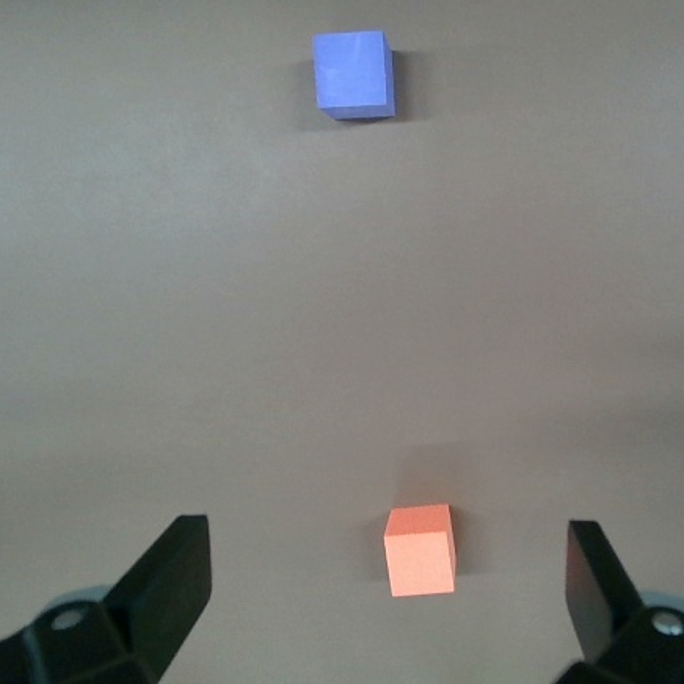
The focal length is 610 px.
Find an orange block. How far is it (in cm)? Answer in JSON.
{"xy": [419, 549], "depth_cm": 57.7}
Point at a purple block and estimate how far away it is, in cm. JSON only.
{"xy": [350, 74], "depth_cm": 50.8}
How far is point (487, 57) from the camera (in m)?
0.56
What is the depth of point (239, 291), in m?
0.60
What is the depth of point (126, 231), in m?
0.60
